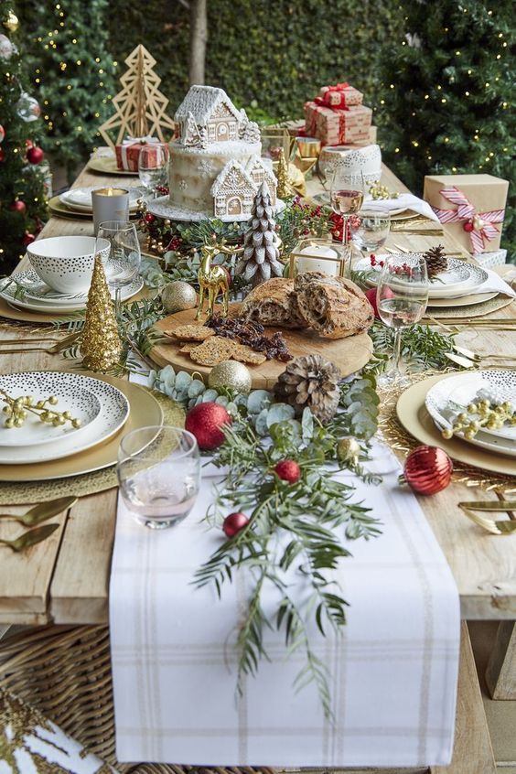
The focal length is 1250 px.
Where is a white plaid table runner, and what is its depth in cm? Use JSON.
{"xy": [269, 710], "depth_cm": 136.6}
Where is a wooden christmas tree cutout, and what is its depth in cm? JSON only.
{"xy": [138, 103], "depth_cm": 326.8}
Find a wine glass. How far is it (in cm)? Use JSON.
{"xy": [401, 301], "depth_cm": 172.4}
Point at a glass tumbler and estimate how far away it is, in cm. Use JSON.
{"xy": [158, 475], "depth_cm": 145.7}
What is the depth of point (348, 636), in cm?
135.4
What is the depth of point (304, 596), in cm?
134.9
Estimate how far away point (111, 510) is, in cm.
148.2
